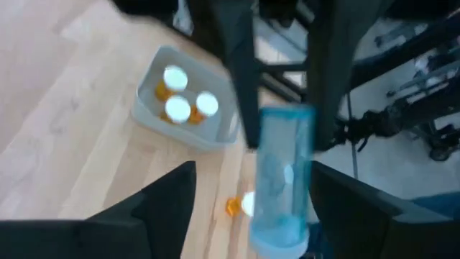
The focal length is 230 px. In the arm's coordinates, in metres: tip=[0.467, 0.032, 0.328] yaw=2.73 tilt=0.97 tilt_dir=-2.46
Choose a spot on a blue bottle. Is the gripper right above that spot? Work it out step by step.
Blue bottle: pixel (282, 179)
Spot straight below the gripper: (253, 172)
Error right in the picture ≈ 0.001 m
Error up in the picture ≈ -0.007 m
Picture right, in the arm's axes = (cos(yaw), sin(yaw)) = (cos(2.73), sin(2.73)) = (-0.916, 0.400)
Picture up, in the arm's axes = (-sin(yaw), cos(yaw)) = (-0.400, -0.916)
Move = error right × picture right + error up × picture up = 0.001 × (-0.916, 0.400) + (-0.007) × (-0.400, -0.916) = (0.002, 0.007) m
New position = tip + move = (0.467, 0.032) + (0.002, 0.007) = (0.469, 0.039) m
Length of the move = √(0.002² + 0.007²) = 0.007 m
Lined up (within 0.02 m)? 0.007 < 0.02, so yes
